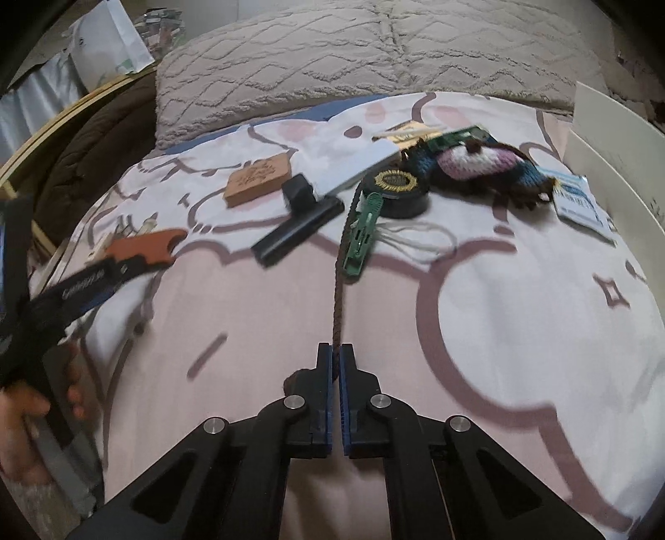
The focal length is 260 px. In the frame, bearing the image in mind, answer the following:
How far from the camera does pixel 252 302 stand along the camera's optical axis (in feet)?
0.516

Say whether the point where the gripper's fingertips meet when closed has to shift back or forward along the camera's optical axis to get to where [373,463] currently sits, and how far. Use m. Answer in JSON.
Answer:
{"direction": "back", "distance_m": 0.042}

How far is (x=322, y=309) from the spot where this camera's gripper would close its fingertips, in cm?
2.8

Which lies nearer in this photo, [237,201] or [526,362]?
[526,362]

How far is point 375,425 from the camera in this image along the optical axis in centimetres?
7.1

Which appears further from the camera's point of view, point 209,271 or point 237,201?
point 237,201

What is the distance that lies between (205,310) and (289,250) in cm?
7.3

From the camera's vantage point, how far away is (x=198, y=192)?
0.905ft

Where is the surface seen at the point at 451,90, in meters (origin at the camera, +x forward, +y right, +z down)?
(0.384, 0.246, -0.416)

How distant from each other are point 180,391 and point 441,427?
139 mm

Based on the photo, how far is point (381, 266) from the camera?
0.148m

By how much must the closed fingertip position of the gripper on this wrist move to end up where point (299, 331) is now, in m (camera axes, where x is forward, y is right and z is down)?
(0.007, -0.020, -0.012)

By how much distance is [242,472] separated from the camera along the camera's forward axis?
0.049 m

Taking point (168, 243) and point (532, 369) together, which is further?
point (168, 243)

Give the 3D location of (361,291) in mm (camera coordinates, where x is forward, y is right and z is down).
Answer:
(142, 15, 3)

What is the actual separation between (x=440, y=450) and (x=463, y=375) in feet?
0.155

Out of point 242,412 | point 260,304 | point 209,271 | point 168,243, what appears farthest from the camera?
point 168,243

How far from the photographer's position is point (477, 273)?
12.8 centimetres

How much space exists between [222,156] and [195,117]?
302mm

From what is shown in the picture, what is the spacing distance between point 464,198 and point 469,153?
3.6cm

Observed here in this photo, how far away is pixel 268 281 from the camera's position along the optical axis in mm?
166

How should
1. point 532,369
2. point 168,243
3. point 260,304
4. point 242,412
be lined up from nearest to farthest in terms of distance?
point 532,369
point 242,412
point 260,304
point 168,243

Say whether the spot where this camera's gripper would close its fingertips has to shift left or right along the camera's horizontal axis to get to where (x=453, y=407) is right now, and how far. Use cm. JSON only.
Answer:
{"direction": "right", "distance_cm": 5.0}

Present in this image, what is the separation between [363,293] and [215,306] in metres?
0.099

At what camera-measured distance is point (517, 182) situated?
13.6 cm

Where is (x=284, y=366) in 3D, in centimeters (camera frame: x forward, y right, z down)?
(12.5, -2.6, 4.1)

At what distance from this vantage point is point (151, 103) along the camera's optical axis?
1.456 feet
